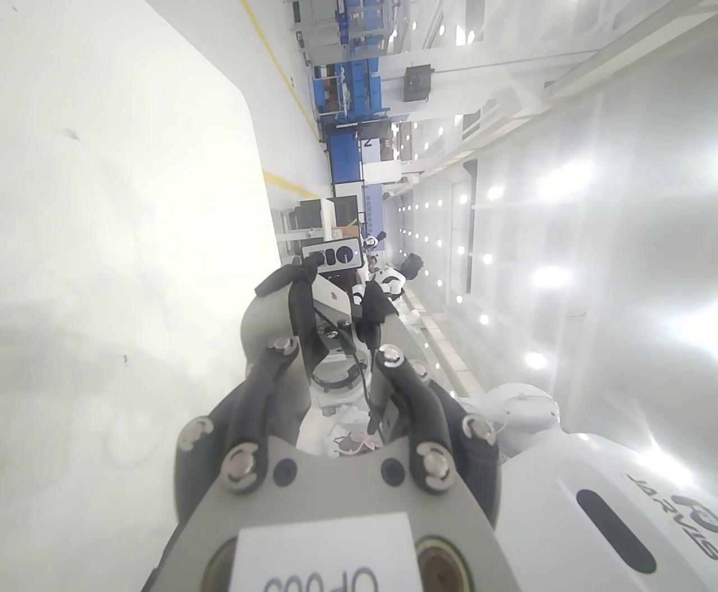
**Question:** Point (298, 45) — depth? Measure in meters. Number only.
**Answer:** 3.96

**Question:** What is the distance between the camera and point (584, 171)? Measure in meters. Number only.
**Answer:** 3.71

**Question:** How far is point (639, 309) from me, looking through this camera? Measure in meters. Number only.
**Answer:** 3.22

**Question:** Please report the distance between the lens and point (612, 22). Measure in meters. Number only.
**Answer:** 3.20

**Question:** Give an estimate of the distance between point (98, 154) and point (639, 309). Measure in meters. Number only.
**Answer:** 5.01

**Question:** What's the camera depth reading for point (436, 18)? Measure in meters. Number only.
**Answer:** 4.27

